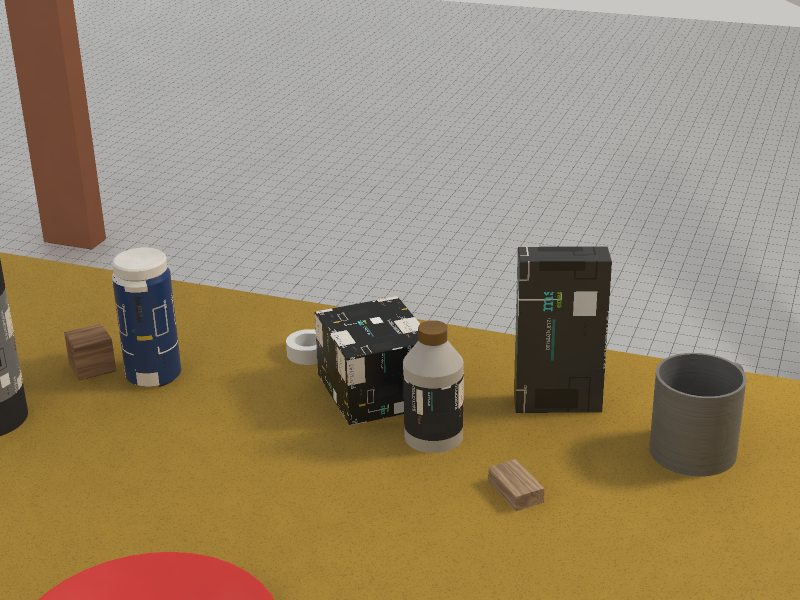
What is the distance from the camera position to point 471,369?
1.46 meters

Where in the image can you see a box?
[561, 328]

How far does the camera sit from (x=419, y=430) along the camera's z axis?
1302 mm

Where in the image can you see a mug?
(693, 420)

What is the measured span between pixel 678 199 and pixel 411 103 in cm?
122.0

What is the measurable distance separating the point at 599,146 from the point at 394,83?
0.99 meters

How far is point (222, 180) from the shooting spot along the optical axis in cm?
397.6

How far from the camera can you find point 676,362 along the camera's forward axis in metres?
1.30

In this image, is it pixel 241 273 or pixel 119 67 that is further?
pixel 119 67

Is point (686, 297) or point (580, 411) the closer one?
point (580, 411)

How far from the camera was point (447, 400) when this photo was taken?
128.4 cm

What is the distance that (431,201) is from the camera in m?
3.79

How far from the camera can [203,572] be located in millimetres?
1121

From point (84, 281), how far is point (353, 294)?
1.61m

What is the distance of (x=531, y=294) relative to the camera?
130.7 centimetres

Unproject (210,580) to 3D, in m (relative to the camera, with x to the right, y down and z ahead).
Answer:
(-0.167, 0.247, 1.114)

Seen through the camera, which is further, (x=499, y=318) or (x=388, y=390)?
(x=499, y=318)

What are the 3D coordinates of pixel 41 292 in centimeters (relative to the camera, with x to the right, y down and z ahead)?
(-46.9, -1.0, 165.5)

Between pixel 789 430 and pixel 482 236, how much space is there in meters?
2.26
